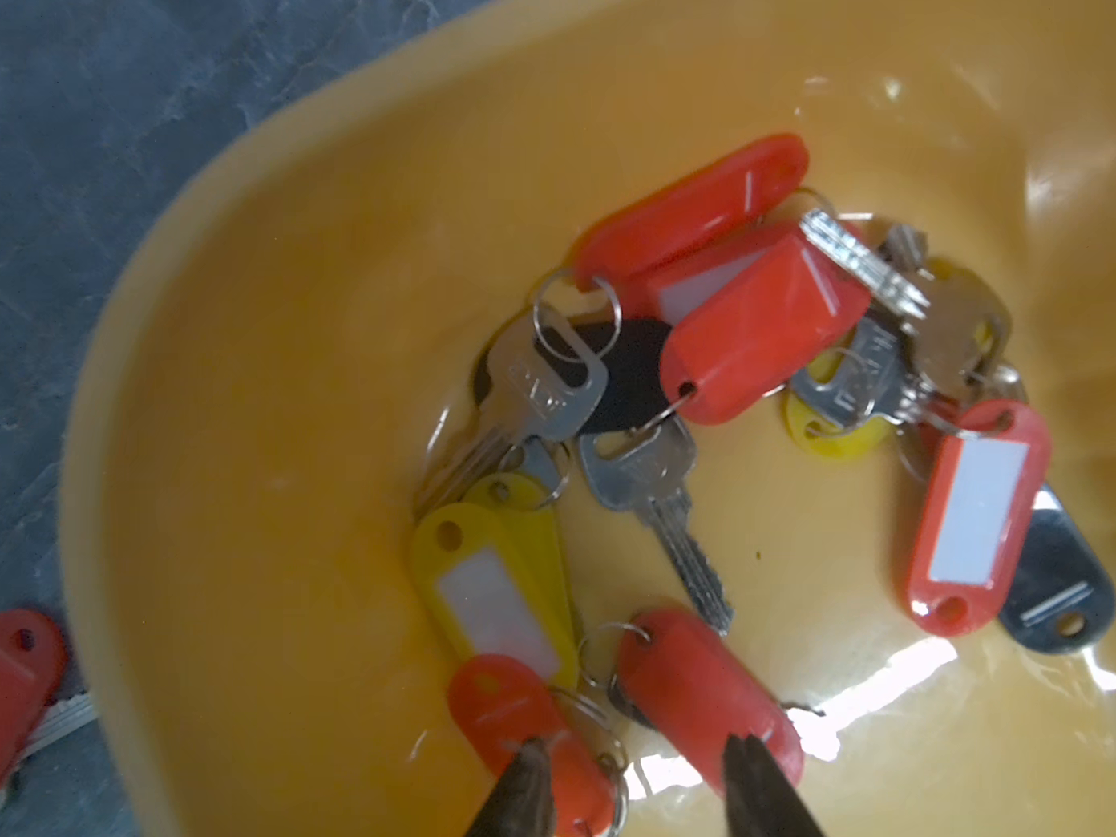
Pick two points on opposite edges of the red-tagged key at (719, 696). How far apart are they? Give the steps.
Real size ≈ 2.2 cm
Opposite edges: (670, 742), (747, 671)
Apparent size = sqrt((747 - 670)^2 + (742 - 671)^2) = 105 px
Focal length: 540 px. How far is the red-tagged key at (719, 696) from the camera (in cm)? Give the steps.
Depth = focal length * real size / apparent size = 540 * 2.2 / 105 = 11.3 cm
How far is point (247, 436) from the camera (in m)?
0.076
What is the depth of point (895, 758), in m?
0.123
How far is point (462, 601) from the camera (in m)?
0.116
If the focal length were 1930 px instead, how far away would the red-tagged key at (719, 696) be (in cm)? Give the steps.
Depth = focal length * real size / apparent size = 1930 * 2.2 / 105 = 40.4 cm
